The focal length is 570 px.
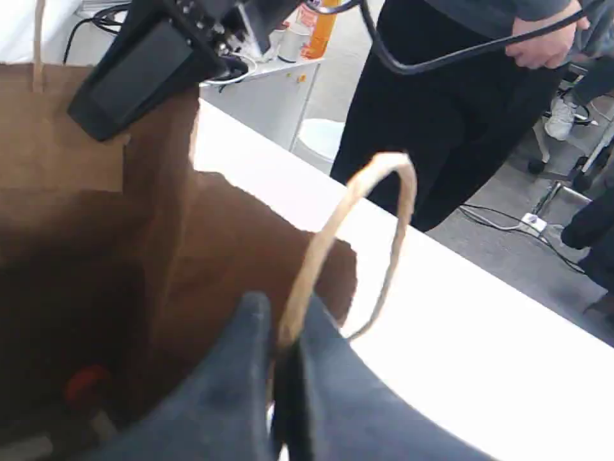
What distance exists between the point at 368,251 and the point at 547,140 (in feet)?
10.034

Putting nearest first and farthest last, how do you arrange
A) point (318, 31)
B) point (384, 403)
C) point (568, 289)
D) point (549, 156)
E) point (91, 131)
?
point (384, 403) → point (91, 131) → point (318, 31) → point (568, 289) → point (549, 156)

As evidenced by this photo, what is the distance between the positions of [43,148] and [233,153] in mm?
564

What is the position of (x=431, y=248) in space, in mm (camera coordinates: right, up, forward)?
(156, -22, 740)

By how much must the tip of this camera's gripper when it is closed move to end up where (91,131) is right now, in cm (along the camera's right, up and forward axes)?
(-8.3, 6.3, 11.0)

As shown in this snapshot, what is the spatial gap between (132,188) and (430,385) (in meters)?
0.391

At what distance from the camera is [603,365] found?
0.652 meters

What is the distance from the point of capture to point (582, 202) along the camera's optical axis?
3.002 metres

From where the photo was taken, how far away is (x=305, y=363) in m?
0.089

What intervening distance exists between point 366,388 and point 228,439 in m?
0.023

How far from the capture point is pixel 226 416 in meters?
0.072

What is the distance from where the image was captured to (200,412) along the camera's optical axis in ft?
0.238

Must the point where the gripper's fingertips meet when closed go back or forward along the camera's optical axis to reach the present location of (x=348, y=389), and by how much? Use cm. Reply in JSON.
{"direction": "back", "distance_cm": 4.2}

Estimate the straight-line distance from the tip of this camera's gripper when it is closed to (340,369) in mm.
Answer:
38

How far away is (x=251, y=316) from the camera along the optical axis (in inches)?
4.08

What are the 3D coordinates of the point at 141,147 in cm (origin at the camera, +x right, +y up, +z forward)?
(-7.1, 3.6, 24.4)

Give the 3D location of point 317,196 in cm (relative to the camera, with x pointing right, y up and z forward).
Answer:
(1.4, 4.4, 75.8)

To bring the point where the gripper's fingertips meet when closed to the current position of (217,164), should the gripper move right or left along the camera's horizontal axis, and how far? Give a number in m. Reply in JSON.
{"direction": "left", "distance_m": 0.111}

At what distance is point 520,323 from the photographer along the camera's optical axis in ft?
2.194

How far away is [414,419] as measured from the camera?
0.243 ft

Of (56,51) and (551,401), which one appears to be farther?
(56,51)

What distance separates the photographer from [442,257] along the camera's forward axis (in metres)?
0.731

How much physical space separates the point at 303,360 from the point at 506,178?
3073 mm

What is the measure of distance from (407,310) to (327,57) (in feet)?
4.584

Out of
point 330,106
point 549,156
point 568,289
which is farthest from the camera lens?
point 549,156

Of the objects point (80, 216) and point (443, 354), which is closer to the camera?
point (80, 216)

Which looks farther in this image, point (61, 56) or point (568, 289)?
point (568, 289)
